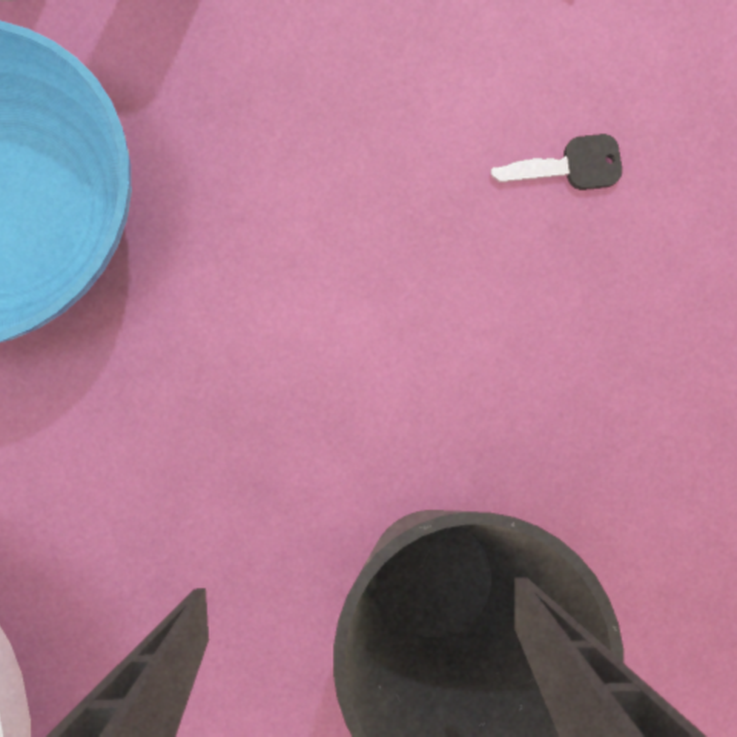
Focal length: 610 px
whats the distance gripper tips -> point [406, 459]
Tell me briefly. 10.3 centimetres in a straight line.
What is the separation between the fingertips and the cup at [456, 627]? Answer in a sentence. It's 10.5 centimetres.
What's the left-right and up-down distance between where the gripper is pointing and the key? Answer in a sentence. Shift it 8.7 centimetres right and 12.0 centimetres up.
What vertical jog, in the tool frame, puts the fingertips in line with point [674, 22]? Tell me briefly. Target offset 18.1 centimetres up.
